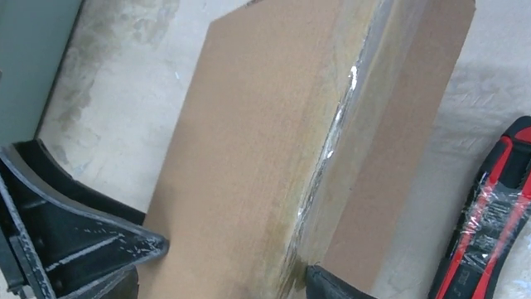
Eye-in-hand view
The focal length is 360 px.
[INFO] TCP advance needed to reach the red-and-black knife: 8.1cm
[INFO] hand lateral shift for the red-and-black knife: right by 18.5cm
